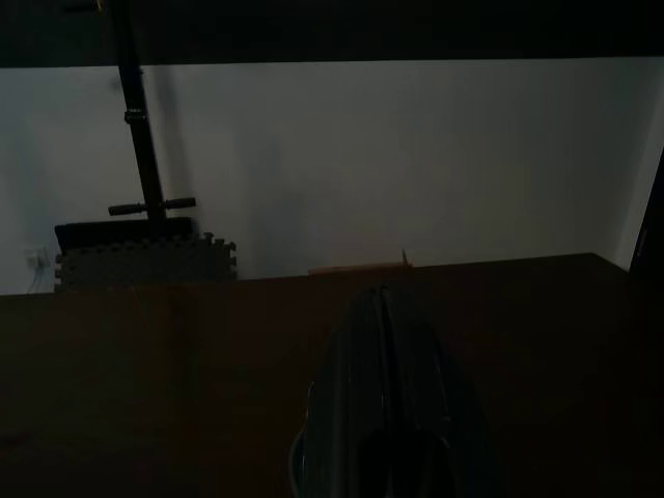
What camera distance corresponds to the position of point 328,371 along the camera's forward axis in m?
0.083

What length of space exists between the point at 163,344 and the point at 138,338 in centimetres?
3.5

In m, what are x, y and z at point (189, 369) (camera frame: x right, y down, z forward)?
(-0.142, 0.121, 0.426)

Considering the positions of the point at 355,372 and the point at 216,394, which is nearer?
the point at 355,372

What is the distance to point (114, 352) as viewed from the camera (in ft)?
1.504

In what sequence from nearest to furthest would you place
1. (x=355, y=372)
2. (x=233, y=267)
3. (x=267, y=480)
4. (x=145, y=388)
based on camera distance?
(x=355, y=372) < (x=267, y=480) < (x=145, y=388) < (x=233, y=267)

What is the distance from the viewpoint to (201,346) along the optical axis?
1.524 ft

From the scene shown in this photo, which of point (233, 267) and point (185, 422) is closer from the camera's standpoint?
point (185, 422)

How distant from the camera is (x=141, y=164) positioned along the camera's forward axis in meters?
1.288

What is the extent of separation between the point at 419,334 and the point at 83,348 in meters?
0.485

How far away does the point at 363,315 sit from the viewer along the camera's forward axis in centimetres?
9.5

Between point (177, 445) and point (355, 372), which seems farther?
point (177, 445)

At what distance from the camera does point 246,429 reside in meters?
0.350

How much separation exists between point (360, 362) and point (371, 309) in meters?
0.019

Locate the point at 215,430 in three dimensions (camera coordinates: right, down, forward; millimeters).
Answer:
(-96, 149, 351)

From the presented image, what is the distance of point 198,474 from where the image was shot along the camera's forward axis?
0.310 metres

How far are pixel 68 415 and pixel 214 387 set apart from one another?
0.401 ft

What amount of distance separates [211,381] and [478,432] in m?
0.377

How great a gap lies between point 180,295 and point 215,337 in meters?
0.126

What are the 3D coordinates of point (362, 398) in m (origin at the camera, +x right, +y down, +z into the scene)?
(0.005, 0.025, 0.073)

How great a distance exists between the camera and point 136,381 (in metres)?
0.413

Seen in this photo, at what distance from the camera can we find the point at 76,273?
1.343 meters

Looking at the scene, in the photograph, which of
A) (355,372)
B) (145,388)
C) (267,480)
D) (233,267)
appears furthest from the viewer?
(233,267)
